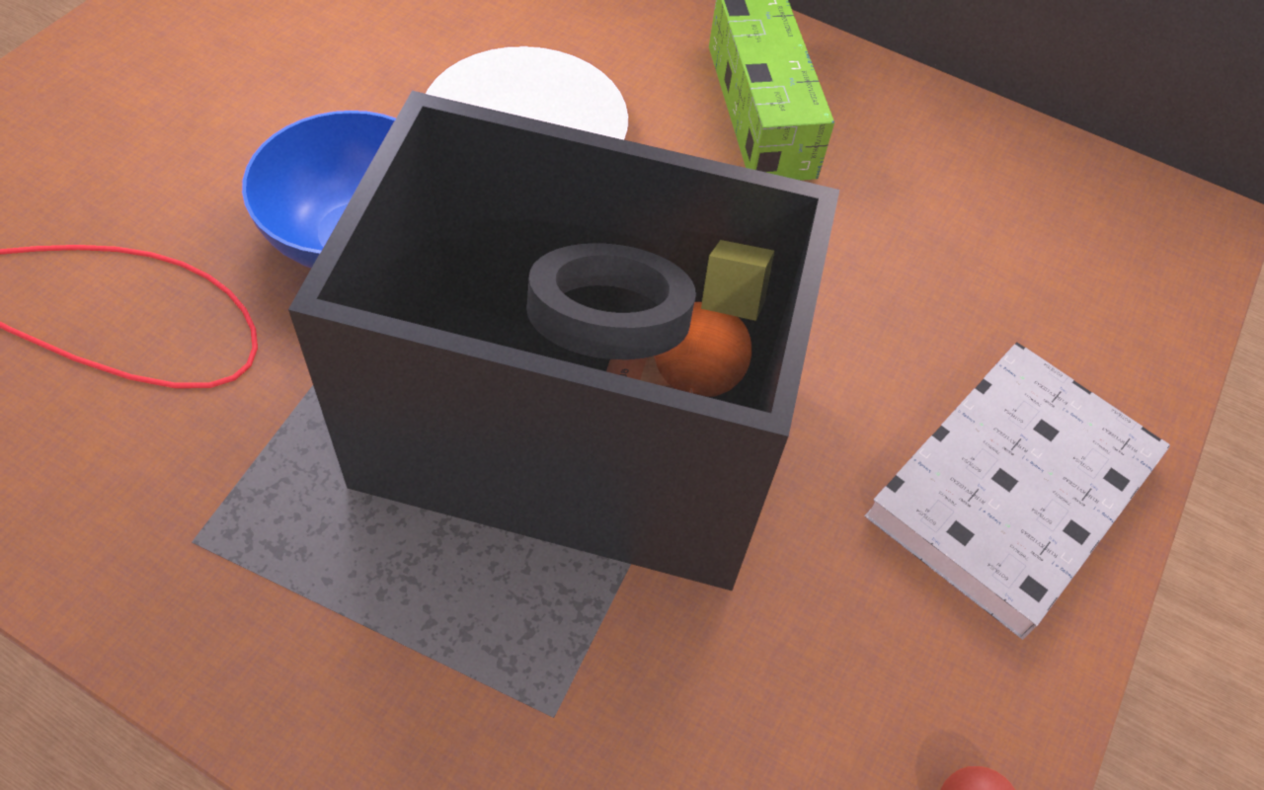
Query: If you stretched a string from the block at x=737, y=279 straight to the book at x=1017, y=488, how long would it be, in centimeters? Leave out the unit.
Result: 28.8
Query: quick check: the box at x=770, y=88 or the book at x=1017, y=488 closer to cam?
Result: book
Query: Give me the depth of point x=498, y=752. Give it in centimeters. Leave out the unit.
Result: 71.0
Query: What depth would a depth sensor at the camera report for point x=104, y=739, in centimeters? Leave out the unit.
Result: 146.9
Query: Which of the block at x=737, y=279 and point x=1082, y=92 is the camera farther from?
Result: point x=1082, y=92
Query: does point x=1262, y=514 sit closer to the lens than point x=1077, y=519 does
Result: No
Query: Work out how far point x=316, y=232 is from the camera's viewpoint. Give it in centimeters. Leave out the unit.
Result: 94.0
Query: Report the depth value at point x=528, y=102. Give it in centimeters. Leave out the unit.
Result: 105.1
